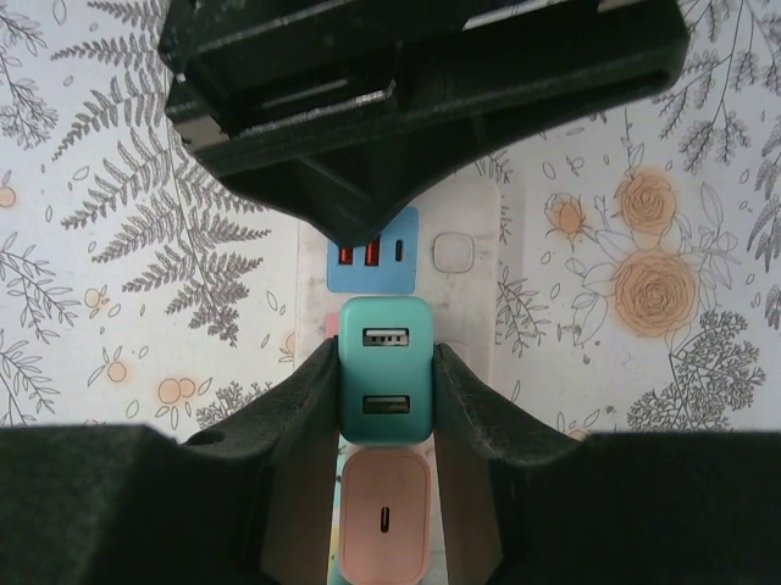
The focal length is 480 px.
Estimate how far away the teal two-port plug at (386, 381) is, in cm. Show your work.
Real span: about 4.0 cm
Opposite edges: (386, 296), (386, 445)
Span in the image = 445 - 296 = 149 px
Distance from the camera = focal length * real span / span in the image = 480 * 4.0 / 149 = 12.9 cm
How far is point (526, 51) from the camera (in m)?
0.089
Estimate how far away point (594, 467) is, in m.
0.034
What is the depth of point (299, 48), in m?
0.084
